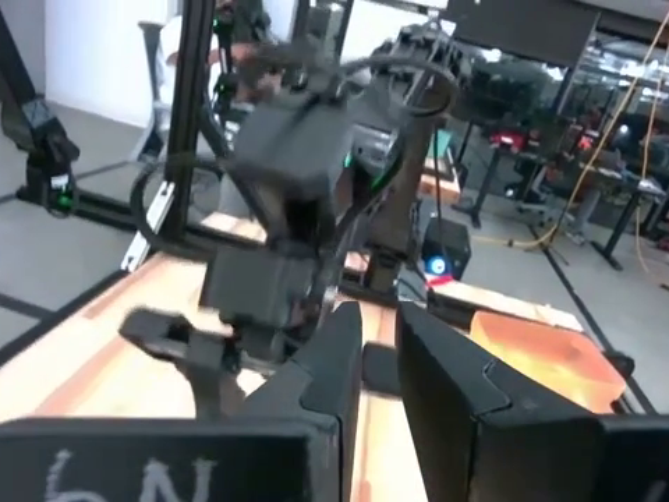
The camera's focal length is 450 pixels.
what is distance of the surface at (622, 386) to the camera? approx. 1.9 feet
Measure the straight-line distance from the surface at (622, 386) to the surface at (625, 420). approx. 2.2 feet
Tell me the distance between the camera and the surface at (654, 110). approx. 13.0 feet
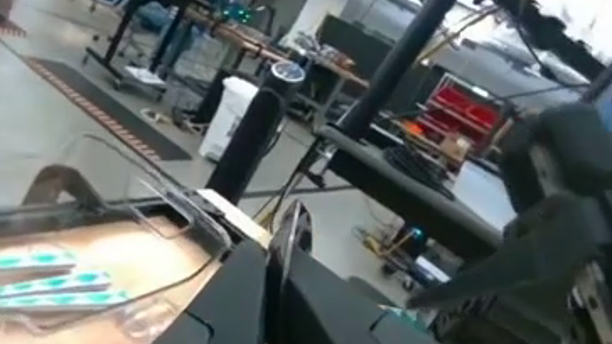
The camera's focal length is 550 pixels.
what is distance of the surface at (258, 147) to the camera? approx. 6.3 feet
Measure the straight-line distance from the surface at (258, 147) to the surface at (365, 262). approx. 7.2 feet
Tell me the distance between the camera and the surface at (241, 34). approx. 15.1 feet
